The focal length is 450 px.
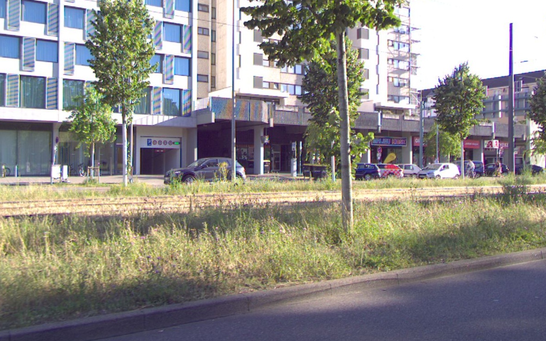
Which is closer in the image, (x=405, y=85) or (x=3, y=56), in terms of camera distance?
(x=3, y=56)

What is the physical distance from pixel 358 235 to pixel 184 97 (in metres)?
34.5

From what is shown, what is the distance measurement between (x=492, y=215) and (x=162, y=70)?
33593 millimetres

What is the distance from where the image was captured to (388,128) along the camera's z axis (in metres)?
59.5

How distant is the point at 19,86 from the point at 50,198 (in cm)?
2421

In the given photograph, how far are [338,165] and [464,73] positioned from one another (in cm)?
2348

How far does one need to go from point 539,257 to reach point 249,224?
13.7 ft

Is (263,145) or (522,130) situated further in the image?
(522,130)

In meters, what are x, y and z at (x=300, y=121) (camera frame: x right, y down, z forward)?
(2.67, -4.75, 45.61)

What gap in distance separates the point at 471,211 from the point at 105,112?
25.4m

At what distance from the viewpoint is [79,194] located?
1342 cm

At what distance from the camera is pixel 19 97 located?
104 ft

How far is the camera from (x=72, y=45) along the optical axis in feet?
110

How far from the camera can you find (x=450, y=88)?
2726 cm

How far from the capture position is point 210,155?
53.0 metres

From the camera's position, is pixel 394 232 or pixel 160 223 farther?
pixel 160 223

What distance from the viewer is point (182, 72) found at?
39.3 metres

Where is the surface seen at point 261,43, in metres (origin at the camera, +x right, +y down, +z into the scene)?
(-0.21, -2.12, 7.77)

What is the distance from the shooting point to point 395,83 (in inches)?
3003

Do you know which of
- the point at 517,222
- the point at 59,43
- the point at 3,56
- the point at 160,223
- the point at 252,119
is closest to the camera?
the point at 160,223

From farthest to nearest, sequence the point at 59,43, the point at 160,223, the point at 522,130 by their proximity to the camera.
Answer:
the point at 522,130, the point at 59,43, the point at 160,223

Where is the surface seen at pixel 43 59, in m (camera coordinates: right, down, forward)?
(-17.76, -8.28, 32.63)

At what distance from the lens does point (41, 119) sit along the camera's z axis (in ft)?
108
